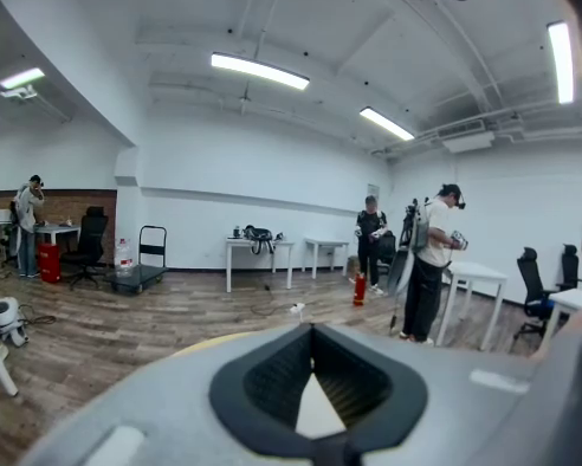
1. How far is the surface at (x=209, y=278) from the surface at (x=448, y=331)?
3.18 meters.
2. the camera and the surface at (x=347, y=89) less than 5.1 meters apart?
Yes.
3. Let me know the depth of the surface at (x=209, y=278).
2.65 meters.
